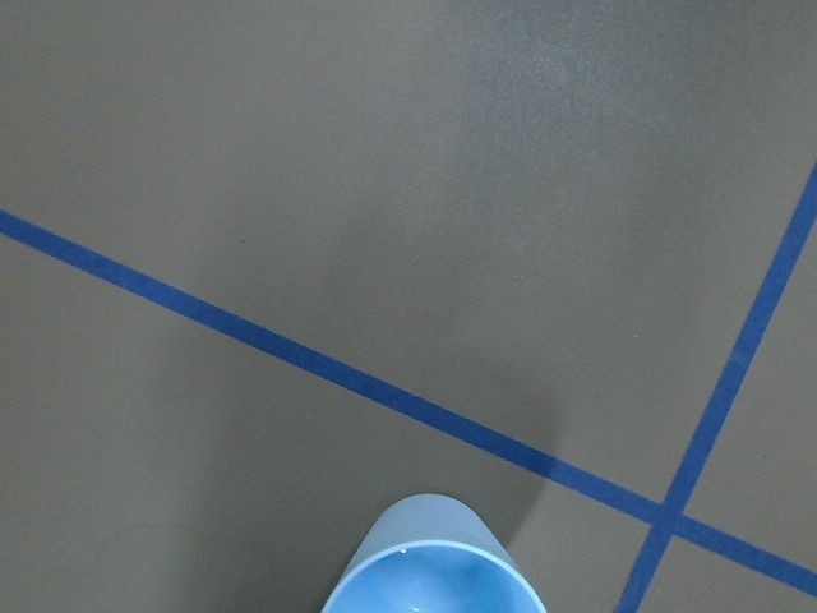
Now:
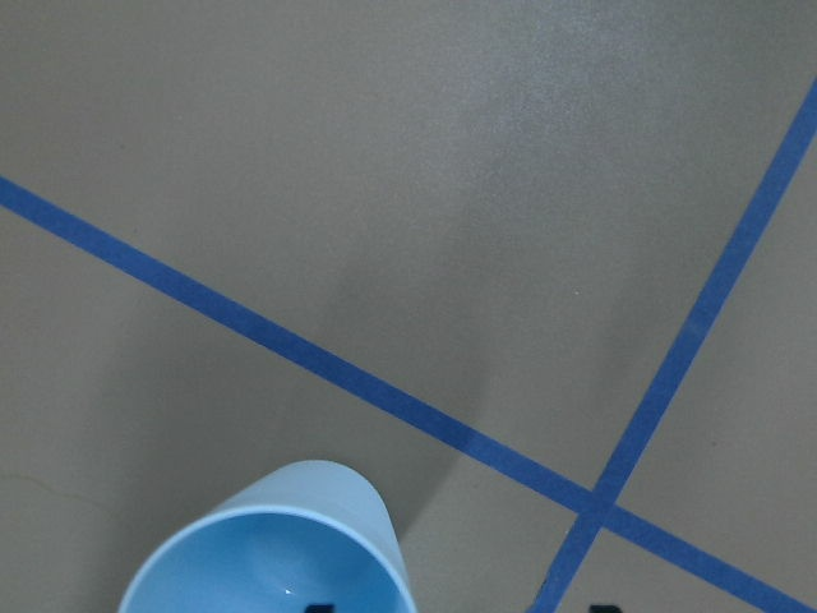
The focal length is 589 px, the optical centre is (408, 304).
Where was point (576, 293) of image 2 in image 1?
[635, 336]
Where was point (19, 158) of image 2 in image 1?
[158, 259]
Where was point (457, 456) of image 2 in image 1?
[544, 482]
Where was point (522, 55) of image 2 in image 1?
[573, 139]
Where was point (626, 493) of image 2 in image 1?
[691, 504]
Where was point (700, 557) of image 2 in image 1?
[760, 555]
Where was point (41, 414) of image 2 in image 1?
[190, 471]
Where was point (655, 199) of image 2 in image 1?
[696, 251]
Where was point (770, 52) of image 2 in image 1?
[785, 119]
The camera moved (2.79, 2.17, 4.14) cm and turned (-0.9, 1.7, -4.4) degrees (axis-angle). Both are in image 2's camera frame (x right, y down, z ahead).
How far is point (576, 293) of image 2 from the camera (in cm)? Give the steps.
Match in image 1: (635, 336)
Lens distortion: small
Corrected for the turn = (635, 336) rotated by (0.9, -1.7, 4.4) degrees = (612, 343)
Disparity in y = 343 - 293 = 50 px
Pixels from centre = 343 - 304 = 39 px
Depth = (focal length × move down - pixels from centre × move ahead) / disparity = (589 × 2.17 - 39 × 4.14) / 50 = (1278.13 - 161.46) / 50 = 1116.67 / 50 = 22.3 cm
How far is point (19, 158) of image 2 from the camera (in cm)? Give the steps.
Match in image 1: (158, 259)
Lens distortion: small
Corrected for the turn = (158, 259) rotated by (0.9, -1.7, 4.4) degrees = (141, 229)
Disparity in x = 141 - 19 = 122 px
Pixels from centre = 141 - 408 = -267 px
Depth = (focal length × move right - pixels from centre × move ahead) / disparity = (589 × 2.79 - (-267) × 4.14) / 122 = (1643.31 - (-1105.38)) / 122 = 2748.69 / 122 = 22.5 cm
